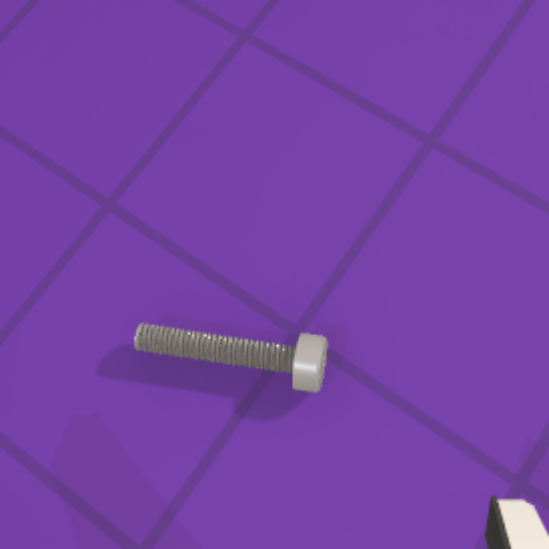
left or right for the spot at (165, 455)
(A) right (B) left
B
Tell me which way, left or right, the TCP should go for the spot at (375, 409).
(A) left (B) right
B
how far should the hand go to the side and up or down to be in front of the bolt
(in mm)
1 millimeter to the right, 7 millimeters up
